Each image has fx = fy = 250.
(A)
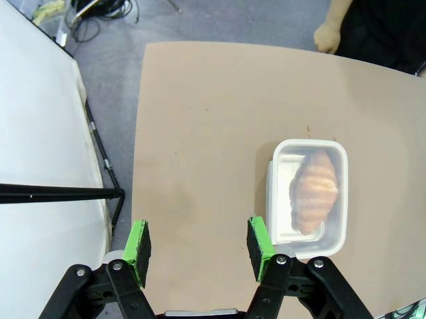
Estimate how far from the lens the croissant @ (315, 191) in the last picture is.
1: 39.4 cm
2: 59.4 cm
1: 39.4 cm
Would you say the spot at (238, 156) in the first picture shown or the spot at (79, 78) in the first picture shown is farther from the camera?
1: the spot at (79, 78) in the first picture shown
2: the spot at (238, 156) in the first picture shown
1: the spot at (79, 78) in the first picture shown
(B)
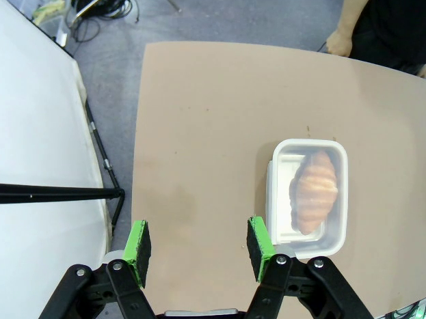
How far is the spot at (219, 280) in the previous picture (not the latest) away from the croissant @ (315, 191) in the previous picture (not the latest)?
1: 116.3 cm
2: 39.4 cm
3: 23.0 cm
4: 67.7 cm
3: 23.0 cm
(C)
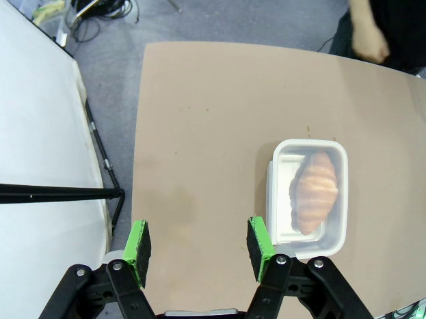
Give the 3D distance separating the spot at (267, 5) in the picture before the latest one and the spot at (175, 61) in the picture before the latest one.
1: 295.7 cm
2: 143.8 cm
2: 143.8 cm
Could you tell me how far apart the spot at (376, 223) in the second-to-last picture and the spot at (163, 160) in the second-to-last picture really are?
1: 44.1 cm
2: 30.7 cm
1: 44.1 cm
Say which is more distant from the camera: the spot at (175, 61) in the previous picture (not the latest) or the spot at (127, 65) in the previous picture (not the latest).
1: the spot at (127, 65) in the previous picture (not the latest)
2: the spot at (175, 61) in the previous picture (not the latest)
1: the spot at (127, 65) in the previous picture (not the latest)
